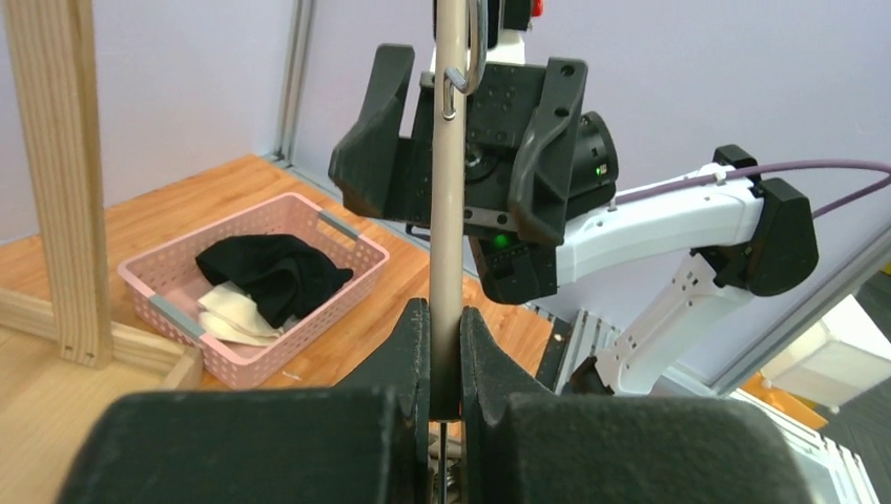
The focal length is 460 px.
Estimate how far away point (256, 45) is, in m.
0.80
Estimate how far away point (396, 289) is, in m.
0.78
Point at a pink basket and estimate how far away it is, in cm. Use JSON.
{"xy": [162, 275], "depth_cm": 58.5}
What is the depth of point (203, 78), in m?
0.73
